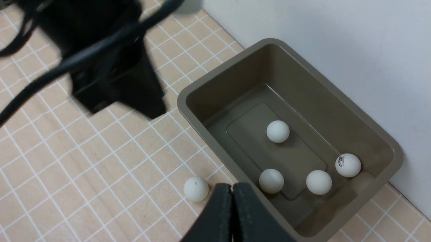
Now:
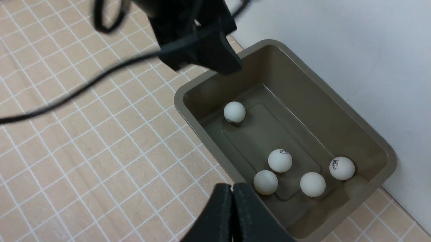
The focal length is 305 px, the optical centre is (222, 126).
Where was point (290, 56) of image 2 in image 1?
[291, 54]
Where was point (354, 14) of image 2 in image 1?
[354, 10]
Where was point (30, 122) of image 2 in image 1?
[35, 129]
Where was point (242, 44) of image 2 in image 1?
[244, 43]
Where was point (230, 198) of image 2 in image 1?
on the gripper
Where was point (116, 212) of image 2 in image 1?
[124, 216]
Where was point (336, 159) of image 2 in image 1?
[342, 156]
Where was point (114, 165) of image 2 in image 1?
[121, 170]
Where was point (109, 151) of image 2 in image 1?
[114, 156]
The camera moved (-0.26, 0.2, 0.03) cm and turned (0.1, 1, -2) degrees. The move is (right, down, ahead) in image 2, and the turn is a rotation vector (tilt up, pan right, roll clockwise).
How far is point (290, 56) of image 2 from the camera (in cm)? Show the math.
Same point in image 1: (291, 54)
Lens distortion: small
Corrected for the turn = (291, 54) rotated by (-0.1, -1, 2) degrees = (288, 57)
Shift in x = 288 − 290 = -2 px, too small to triangulate
Depth by eye ≈ 53.2 cm
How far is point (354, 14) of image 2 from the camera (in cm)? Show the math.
Same point in image 1: (354, 10)
Lens distortion: small
Corrected for the turn = (354, 10) rotated by (-0.1, -1, 2) degrees = (352, 16)
Shift in x = 352 − 354 = -2 px, too small to triangulate
Depth by eye ≈ 40.1 cm
